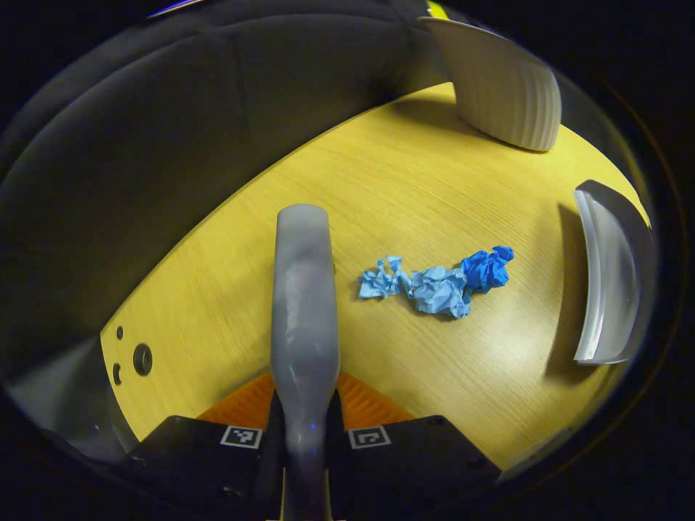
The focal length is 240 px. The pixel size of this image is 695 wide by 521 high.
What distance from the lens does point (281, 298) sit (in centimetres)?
11.7

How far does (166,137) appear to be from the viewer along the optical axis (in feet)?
0.458

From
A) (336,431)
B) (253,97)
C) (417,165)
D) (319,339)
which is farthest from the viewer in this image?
(417,165)

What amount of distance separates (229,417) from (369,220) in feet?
0.696

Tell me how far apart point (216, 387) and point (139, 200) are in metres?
0.237

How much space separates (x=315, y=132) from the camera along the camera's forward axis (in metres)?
0.291

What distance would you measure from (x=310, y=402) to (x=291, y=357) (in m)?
0.027

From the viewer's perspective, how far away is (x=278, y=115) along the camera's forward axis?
22.0cm

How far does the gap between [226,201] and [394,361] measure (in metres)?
0.301

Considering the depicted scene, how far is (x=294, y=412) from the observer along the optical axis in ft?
0.275

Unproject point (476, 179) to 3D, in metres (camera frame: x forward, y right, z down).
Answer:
(0.231, 0.159, -0.108)

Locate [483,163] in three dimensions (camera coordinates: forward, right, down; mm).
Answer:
(241, 186, -141)

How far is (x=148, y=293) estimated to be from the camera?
0.233m

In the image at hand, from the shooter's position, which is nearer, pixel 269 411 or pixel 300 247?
pixel 269 411

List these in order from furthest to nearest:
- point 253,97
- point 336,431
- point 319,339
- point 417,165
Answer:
point 417,165 → point 253,97 → point 319,339 → point 336,431

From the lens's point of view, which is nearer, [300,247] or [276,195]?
[300,247]

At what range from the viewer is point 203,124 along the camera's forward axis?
6.30 inches

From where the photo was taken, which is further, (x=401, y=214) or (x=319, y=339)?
(x=401, y=214)

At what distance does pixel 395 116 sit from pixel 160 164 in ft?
1.179

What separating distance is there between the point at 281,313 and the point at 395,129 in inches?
13.35

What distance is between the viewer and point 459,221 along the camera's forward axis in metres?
0.210

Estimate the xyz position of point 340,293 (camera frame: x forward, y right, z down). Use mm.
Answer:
(196, -5, 32)

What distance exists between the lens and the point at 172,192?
0.632 feet
